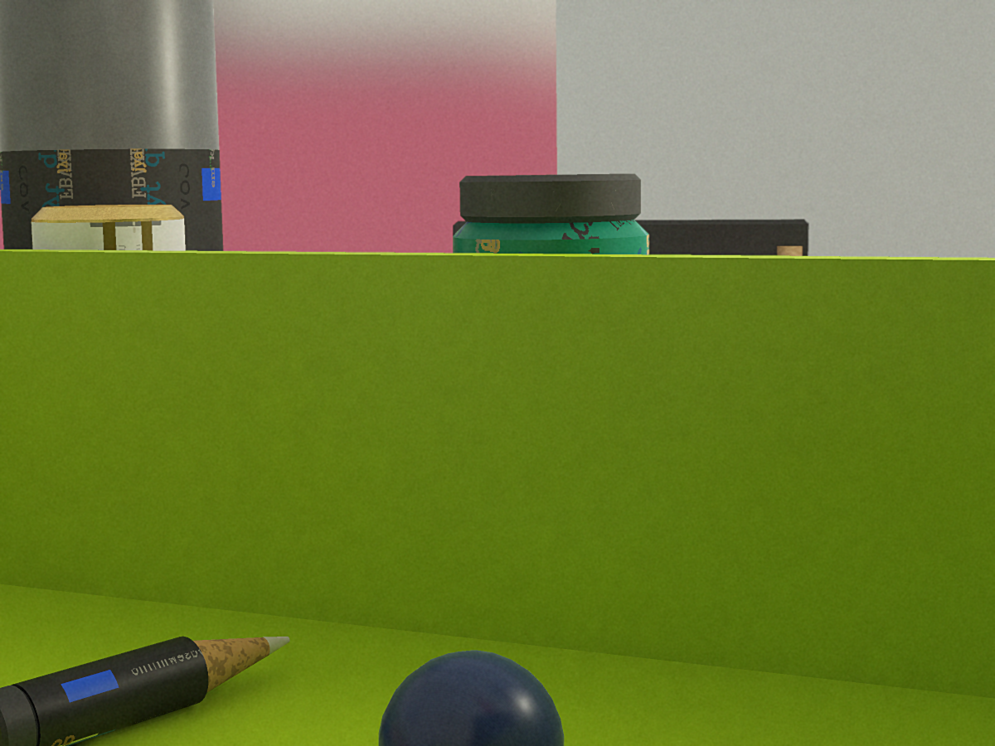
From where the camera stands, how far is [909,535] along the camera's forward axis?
388mm

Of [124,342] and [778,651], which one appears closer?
[778,651]

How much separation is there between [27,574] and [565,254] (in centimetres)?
22.6

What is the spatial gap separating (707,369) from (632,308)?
0.03m

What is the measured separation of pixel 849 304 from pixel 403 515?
15.0 centimetres

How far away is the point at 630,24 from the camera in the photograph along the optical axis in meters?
5.33

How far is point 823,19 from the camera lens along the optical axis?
4460 millimetres

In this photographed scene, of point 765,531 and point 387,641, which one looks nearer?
point 765,531

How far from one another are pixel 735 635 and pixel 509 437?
3.42 inches

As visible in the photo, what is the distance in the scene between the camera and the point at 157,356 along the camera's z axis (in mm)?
470

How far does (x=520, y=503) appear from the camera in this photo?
430 millimetres

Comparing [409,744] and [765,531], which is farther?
[765,531]

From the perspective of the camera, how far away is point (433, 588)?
444 mm

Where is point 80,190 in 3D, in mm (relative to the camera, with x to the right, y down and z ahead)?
(-160, -70, 553)

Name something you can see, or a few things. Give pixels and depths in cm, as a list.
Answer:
- marker (123, 689): 36.4 cm

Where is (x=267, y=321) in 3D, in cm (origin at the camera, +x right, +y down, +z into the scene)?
(-7.2, -1.6, 45.3)

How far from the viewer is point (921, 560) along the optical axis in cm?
38.8

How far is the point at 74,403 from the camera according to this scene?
1.592ft
